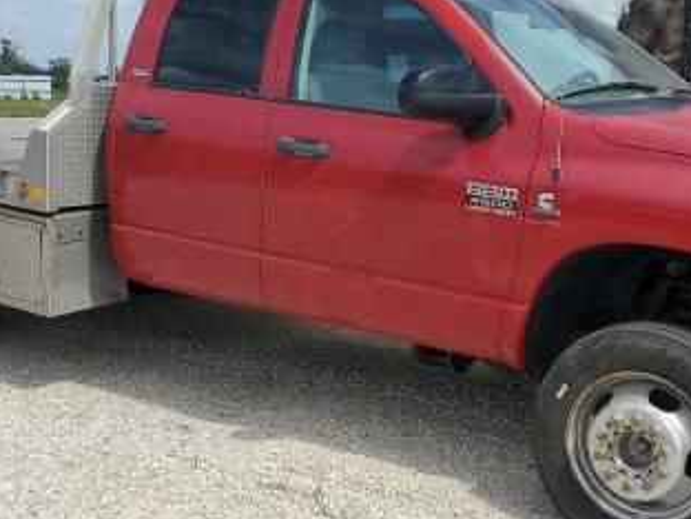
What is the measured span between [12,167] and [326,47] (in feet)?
6.01

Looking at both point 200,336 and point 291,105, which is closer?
point 291,105

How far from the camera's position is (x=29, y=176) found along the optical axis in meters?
5.45

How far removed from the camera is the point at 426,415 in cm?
549

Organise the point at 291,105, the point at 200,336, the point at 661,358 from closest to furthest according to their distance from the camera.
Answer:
the point at 661,358, the point at 291,105, the point at 200,336

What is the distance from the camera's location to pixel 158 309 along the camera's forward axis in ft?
24.4

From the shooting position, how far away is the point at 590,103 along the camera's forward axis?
14.3ft

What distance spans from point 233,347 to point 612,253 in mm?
2978

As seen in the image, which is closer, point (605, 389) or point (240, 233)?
point (605, 389)

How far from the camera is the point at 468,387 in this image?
5.96 meters

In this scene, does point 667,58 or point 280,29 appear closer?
point 280,29

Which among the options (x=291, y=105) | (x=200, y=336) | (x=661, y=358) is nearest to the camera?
(x=661, y=358)

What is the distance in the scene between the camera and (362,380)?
6027 millimetres

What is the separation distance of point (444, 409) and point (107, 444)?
164 cm

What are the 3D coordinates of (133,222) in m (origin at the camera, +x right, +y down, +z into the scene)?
(-1.01, -0.18, 5.50)

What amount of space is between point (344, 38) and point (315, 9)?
202 millimetres

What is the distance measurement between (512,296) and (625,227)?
54 cm

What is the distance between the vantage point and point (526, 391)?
5.91m

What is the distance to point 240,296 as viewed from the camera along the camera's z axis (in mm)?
5170

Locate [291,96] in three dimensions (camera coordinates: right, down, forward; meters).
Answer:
(-0.23, -0.70, 4.91)

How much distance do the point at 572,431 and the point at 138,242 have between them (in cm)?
241

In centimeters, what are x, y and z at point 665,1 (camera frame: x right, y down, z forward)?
(217, -175, 762)

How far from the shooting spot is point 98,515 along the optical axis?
421cm
